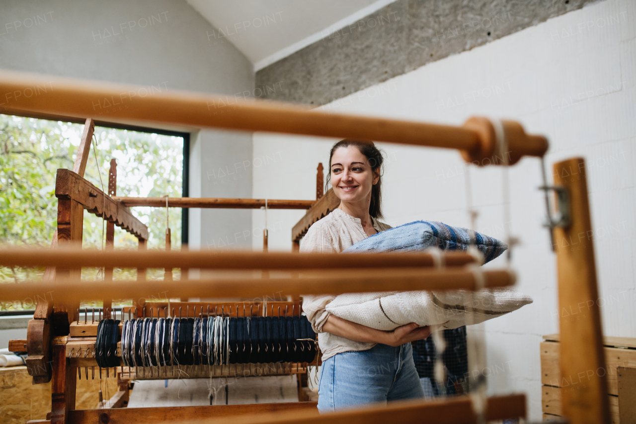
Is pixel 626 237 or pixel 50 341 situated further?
pixel 626 237

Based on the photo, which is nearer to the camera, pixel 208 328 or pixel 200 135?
pixel 208 328

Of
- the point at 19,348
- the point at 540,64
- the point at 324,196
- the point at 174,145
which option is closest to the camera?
the point at 19,348

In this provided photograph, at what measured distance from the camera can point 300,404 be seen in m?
1.88

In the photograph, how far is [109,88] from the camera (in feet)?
1.32

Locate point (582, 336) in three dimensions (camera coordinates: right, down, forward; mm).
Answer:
(311, 146, 519)

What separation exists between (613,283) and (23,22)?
4.46 m

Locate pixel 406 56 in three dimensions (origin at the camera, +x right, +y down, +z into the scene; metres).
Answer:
(0.66, -1.16, 3.29)

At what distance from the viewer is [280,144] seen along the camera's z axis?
173 inches

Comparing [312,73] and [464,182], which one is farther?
[312,73]

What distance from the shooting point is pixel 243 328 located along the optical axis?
1723 mm

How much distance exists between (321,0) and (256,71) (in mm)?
1304

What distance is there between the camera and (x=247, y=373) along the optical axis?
5.95ft

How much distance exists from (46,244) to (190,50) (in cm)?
224

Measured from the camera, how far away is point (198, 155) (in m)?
4.35

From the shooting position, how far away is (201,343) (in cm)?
168

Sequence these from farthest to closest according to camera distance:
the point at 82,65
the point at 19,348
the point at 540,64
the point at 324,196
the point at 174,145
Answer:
the point at 174,145 → the point at 82,65 → the point at 540,64 → the point at 324,196 → the point at 19,348

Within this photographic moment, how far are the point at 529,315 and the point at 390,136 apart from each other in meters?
2.32

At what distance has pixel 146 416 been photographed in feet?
5.89

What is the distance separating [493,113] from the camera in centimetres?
270

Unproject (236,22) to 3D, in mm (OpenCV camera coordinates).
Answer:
(-813, -1887, 4391)

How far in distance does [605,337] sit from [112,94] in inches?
92.0

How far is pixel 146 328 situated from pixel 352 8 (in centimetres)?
314
